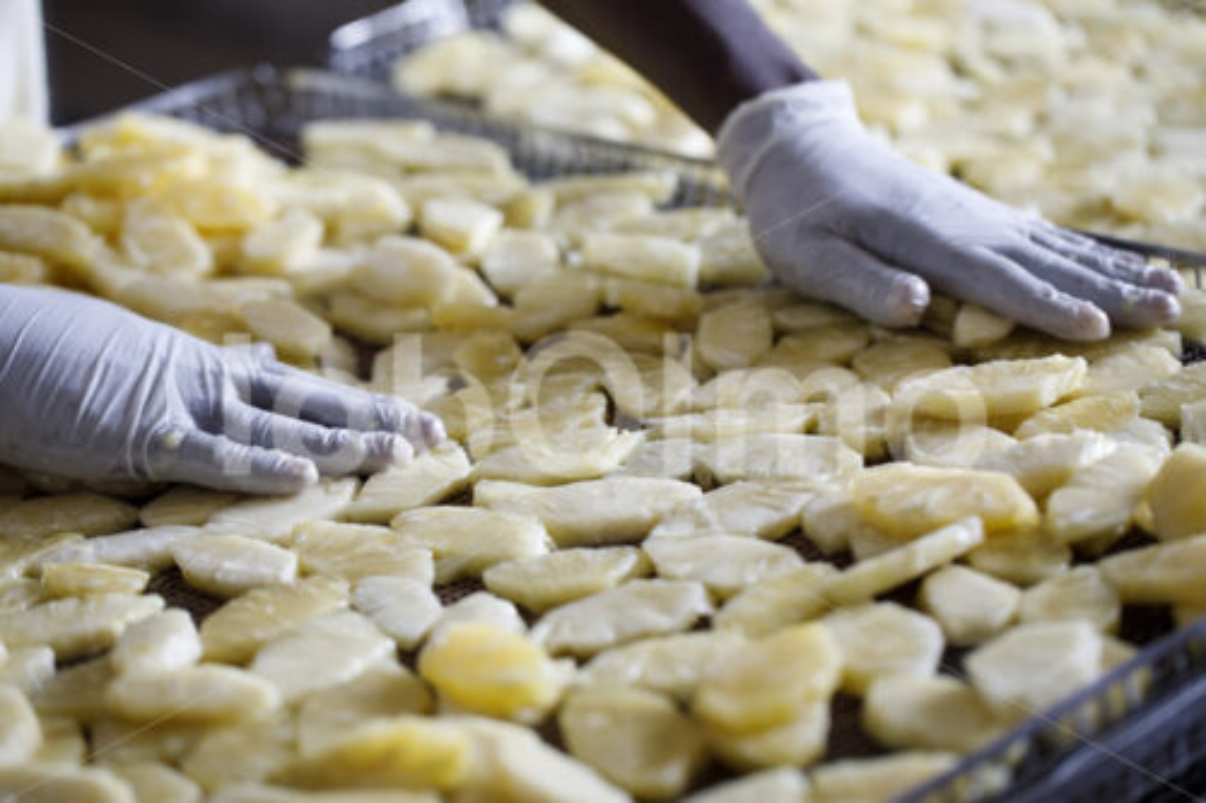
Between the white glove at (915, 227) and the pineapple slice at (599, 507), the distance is 20 cm.
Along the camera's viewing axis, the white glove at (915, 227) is 82 cm out.
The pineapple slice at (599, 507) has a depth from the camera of 72 cm.
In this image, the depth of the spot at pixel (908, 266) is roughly 82 cm.
